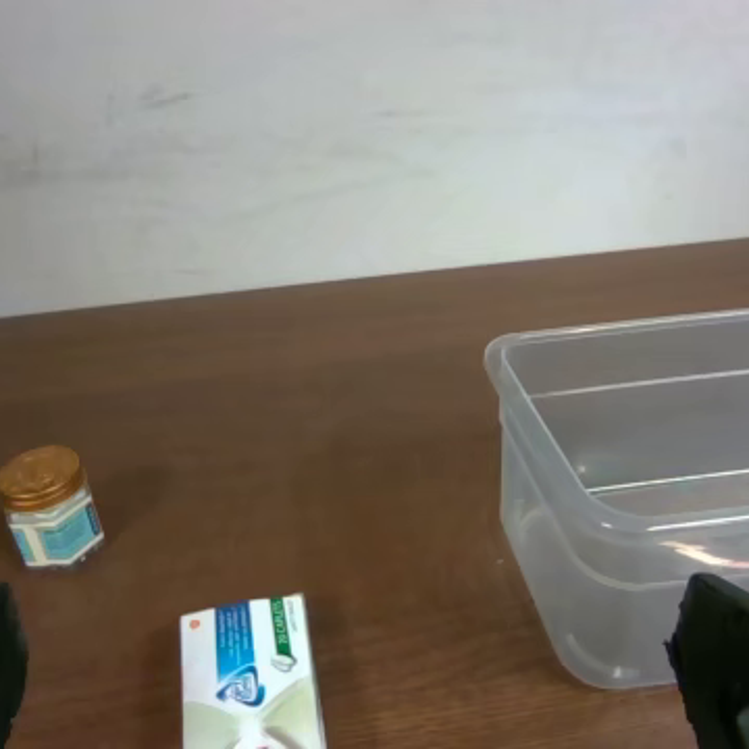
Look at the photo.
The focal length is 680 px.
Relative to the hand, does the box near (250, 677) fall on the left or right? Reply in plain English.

The box near (250, 677) is positioned to the gripper's left.

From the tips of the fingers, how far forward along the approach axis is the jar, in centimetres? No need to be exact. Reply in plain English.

Along the gripper's pointing direction, the jar lies ahead of the fingertips by 20cm.

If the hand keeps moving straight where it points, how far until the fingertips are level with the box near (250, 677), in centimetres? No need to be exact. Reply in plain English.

The gripper's remaining advance to be level with the box near (250, 677) is 10cm.

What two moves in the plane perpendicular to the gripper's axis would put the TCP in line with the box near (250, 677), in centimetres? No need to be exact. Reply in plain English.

To line the gripper up with the box near (250, 677) in its own frame, it should move 4cm left and 14cm down.

